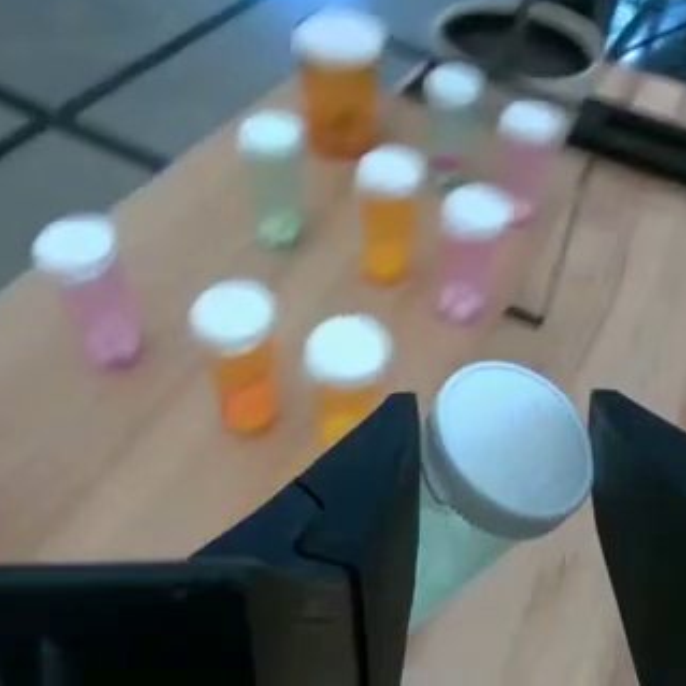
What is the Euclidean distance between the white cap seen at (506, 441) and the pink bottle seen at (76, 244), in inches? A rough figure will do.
8 inches

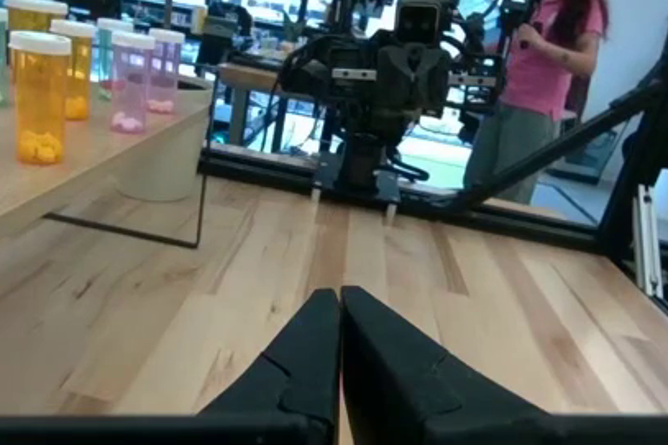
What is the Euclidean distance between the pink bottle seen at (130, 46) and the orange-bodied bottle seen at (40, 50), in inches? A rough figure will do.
4 inches

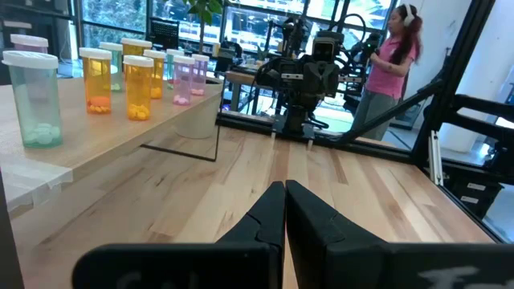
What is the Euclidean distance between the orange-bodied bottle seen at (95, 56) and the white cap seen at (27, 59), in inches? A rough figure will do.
3 inches

